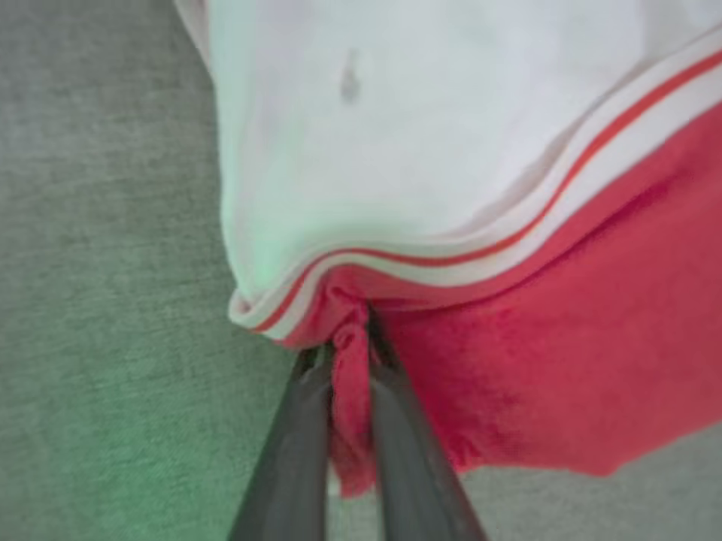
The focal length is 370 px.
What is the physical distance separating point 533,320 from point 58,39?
0.12 metres

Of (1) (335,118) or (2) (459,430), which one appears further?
(2) (459,430)

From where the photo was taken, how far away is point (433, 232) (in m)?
0.08

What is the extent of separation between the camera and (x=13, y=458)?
0.263 feet

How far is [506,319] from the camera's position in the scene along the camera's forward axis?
92mm

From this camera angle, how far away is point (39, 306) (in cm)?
7.6

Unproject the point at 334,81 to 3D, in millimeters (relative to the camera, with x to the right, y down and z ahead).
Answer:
(-5, -37, 71)

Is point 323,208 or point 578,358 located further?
point 578,358

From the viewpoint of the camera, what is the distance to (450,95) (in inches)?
3.06

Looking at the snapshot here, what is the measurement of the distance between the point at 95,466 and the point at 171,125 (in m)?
0.08

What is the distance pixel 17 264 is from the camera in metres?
0.07

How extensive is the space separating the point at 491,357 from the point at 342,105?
0.07 meters

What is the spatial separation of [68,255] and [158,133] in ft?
0.11

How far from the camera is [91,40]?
0.07 metres

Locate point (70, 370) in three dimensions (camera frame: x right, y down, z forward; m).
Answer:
(-0.064, 0.022, 0.079)

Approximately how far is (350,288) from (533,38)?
0.07m

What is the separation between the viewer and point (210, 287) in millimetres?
81

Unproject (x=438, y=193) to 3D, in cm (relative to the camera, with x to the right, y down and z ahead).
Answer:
(1.7, -1.7, 8.0)

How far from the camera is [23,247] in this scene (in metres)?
0.07

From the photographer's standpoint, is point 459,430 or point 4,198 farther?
point 459,430

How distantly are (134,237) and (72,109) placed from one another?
0.03 metres
